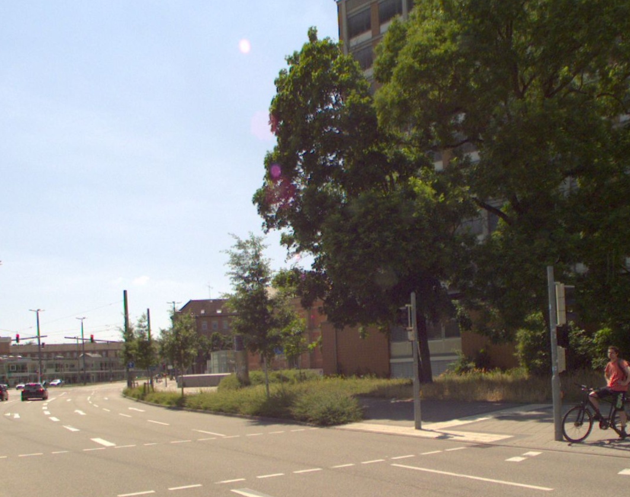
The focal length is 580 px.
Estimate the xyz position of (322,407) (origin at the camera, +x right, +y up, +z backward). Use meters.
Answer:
(0.20, -4.76, -17.00)

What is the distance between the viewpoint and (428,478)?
777cm

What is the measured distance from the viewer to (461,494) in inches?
263

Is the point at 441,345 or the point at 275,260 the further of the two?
the point at 441,345

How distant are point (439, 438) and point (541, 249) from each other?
928 cm

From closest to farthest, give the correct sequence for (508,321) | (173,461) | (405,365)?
1. (173,461)
2. (508,321)
3. (405,365)

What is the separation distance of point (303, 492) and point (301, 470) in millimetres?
1791

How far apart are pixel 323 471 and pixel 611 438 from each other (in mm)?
6148

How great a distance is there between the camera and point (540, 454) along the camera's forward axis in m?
9.65

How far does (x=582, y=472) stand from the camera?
311 inches

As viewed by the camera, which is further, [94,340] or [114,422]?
[94,340]

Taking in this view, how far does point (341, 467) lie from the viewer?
9.07 metres

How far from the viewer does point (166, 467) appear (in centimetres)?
964

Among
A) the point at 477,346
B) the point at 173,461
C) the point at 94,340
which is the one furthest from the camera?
the point at 94,340

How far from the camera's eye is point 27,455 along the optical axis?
38.6 feet

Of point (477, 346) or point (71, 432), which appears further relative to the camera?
point (477, 346)

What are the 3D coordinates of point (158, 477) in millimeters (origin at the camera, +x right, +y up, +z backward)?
(-2508, -3536, -8594)

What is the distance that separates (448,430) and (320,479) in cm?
642

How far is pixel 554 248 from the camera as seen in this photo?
767 inches

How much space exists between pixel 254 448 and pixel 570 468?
6.53 m

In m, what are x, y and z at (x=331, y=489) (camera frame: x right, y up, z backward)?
(0.21, -3.15, -7.22)

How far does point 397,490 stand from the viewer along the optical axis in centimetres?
708

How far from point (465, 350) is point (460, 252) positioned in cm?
1805
